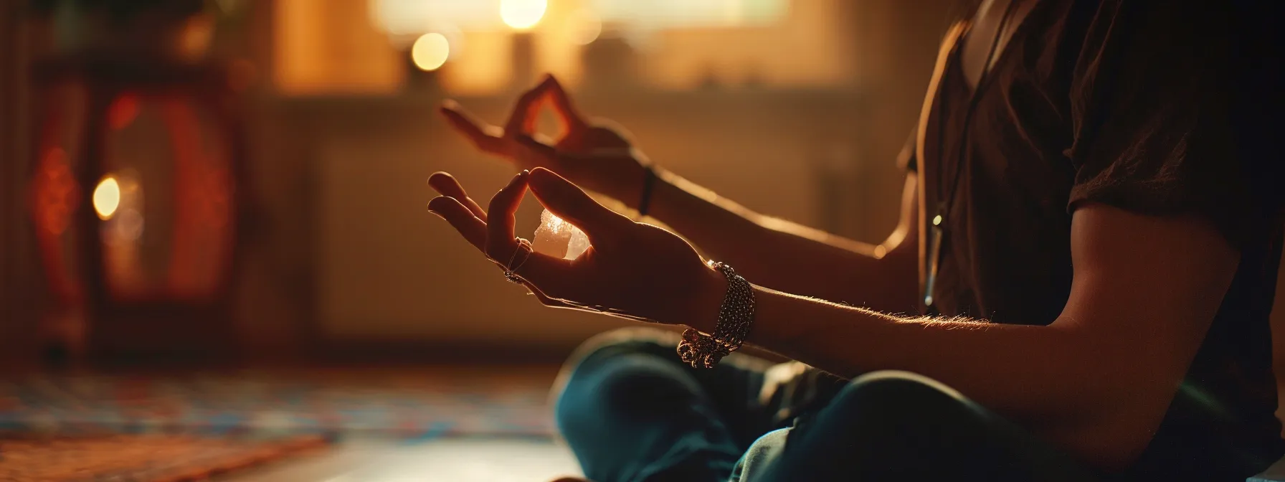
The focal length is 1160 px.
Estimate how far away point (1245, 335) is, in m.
0.762
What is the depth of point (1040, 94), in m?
0.788
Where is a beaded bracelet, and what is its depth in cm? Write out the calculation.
Position in the image: (725, 325)
Edge pixels: (695, 366), (748, 282)
Apparent size = sqrt((748 - 695)**2 + (366 - 282)**2) = 99 px
Real size ~ 6.2 cm
Depth = focal length * real size / apparent size = 1160 * 6.2 / 99 = 72.6 cm
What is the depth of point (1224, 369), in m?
0.756
